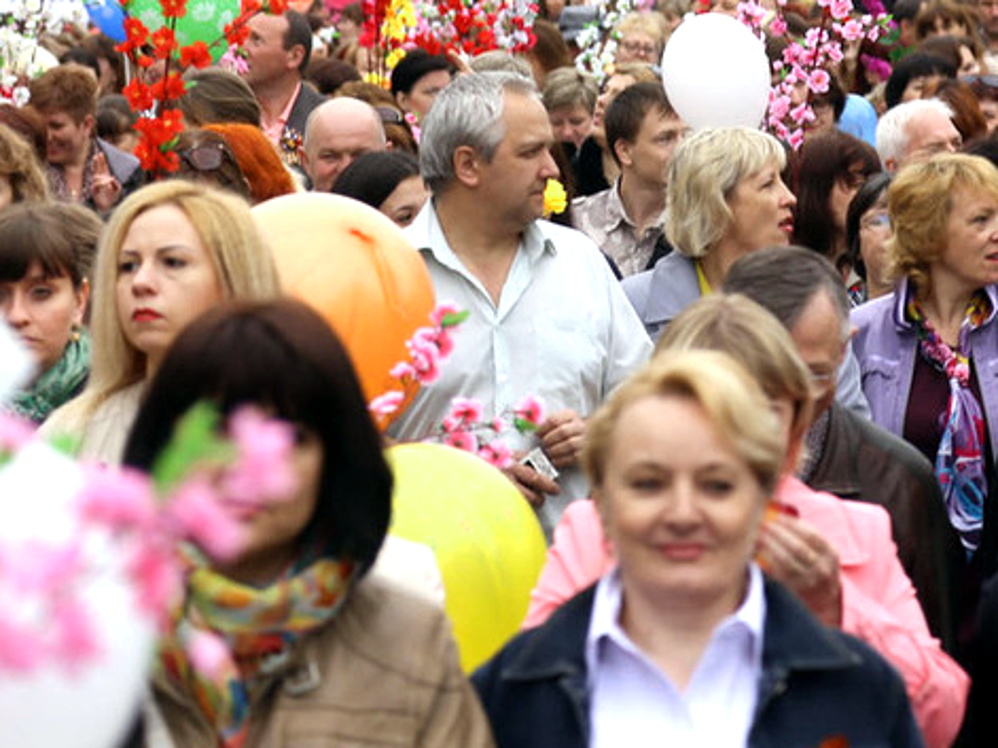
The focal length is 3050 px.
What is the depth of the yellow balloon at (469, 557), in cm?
516.4
